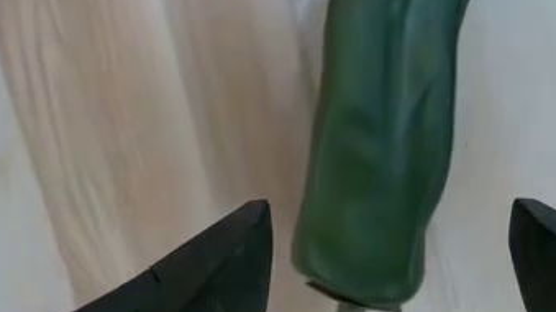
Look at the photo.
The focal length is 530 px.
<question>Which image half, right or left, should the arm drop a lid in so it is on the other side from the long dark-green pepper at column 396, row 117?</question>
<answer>left</answer>
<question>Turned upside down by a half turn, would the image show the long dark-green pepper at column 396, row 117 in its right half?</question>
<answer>no</answer>
